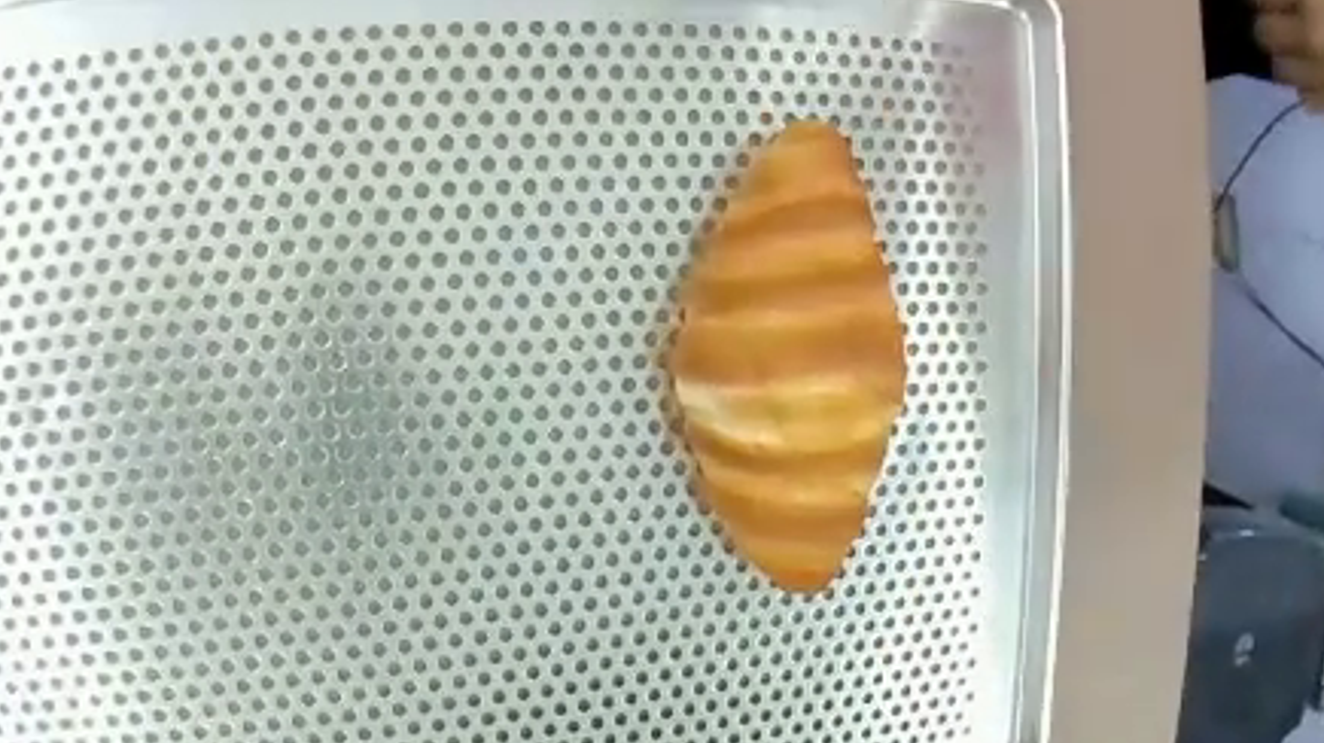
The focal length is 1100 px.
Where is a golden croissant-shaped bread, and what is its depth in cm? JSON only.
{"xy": [783, 357], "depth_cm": 30.9}
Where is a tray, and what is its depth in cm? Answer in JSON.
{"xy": [257, 266], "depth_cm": 30.4}
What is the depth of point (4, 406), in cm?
29.2
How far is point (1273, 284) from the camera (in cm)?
149.4
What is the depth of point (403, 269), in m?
0.32
